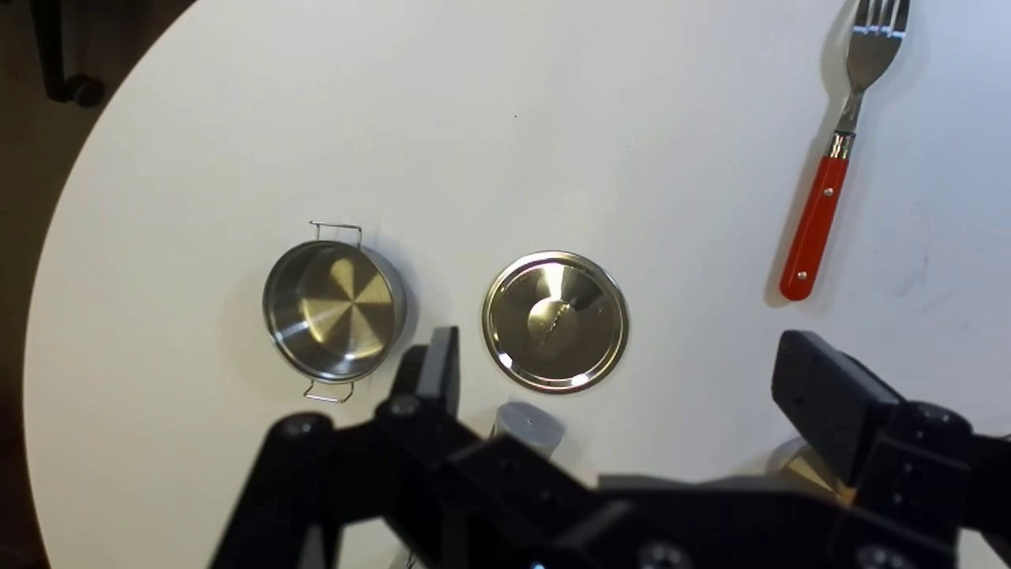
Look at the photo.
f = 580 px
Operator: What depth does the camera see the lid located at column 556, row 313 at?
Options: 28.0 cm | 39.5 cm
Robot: 39.5 cm
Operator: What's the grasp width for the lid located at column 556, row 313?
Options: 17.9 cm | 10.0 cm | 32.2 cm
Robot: 10.0 cm
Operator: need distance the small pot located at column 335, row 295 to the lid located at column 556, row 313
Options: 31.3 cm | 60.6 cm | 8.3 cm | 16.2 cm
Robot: 16.2 cm
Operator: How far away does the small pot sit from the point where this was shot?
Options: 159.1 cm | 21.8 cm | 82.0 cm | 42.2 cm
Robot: 42.2 cm
